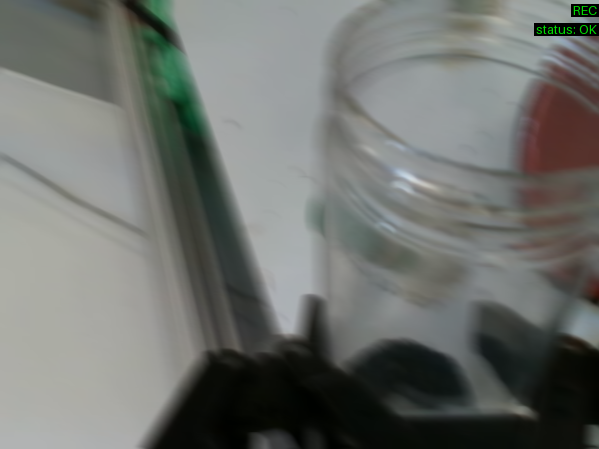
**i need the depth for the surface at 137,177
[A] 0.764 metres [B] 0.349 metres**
[A]

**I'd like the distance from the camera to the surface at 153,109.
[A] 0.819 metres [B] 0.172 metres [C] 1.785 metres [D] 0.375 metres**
[A]

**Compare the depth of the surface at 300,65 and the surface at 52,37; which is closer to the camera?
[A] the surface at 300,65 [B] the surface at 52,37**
[A]

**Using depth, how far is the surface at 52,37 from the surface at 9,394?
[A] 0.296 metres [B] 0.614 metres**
[B]

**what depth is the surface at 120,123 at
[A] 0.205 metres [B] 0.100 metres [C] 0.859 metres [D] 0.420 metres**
[C]

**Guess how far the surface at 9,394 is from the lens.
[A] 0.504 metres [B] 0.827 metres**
[A]

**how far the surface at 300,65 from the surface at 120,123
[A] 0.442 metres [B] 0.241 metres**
[A]

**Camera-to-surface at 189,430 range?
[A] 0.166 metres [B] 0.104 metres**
[B]

